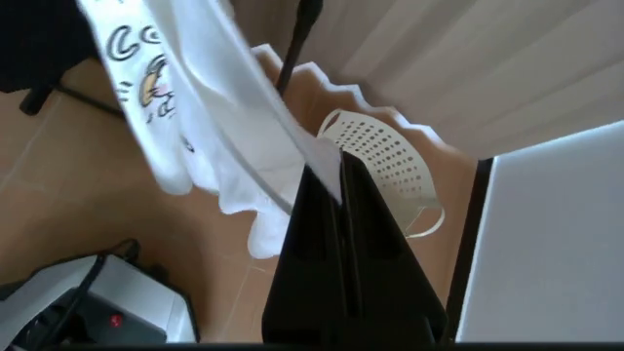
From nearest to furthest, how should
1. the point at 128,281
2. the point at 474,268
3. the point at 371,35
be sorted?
the point at 128,281, the point at 371,35, the point at 474,268

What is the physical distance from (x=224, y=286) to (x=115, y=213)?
1.501ft

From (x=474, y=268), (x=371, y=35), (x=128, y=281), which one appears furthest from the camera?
(x=474, y=268)

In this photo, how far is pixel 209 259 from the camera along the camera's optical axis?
1.139 m

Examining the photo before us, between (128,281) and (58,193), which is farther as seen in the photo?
(58,193)

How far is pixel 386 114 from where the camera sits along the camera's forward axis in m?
1.443

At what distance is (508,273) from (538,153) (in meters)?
0.482

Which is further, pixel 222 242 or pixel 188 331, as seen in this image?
pixel 222 242

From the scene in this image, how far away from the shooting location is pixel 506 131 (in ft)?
4.113

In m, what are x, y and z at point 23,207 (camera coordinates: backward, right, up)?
(-1.020, -0.938, -0.103)

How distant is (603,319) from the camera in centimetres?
84.3

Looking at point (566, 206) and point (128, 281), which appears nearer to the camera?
point (128, 281)

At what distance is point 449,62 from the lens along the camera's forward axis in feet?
3.341

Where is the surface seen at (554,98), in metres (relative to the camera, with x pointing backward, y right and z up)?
(-1.001, 0.778, 0.246)

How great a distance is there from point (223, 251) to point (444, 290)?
3.120ft

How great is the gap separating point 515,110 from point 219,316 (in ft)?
4.192

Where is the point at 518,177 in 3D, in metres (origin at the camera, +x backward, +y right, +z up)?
(-1.279, 0.844, -0.009)

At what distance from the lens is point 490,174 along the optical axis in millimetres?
1426

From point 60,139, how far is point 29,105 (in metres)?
0.142

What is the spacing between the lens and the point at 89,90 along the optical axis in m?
1.154

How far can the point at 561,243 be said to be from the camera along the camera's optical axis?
3.348 feet

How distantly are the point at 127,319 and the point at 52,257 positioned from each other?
422 mm

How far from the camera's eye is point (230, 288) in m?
1.139
